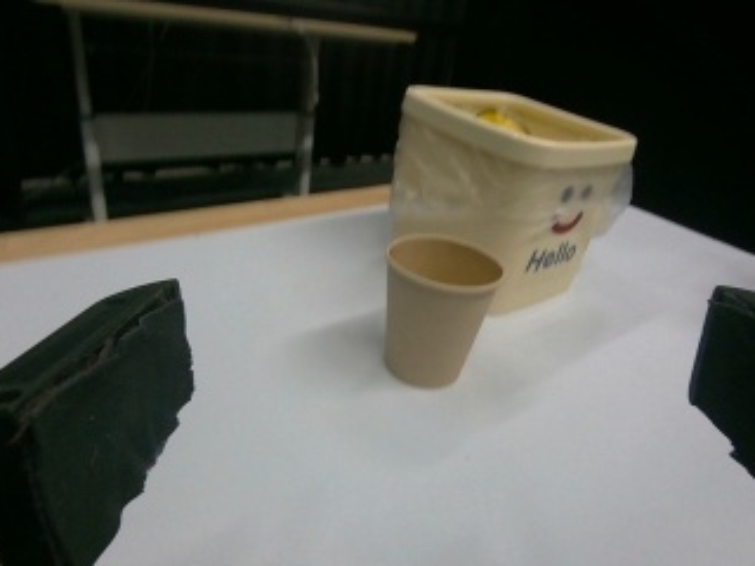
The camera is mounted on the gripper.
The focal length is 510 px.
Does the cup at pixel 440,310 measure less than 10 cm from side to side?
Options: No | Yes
Yes
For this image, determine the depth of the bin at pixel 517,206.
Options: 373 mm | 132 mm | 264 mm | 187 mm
373 mm
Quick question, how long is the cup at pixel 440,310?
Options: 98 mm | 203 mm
98 mm
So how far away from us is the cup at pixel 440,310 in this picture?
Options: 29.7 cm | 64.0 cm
29.7 cm
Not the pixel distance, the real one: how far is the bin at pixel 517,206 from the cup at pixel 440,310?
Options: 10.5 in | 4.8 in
4.8 in
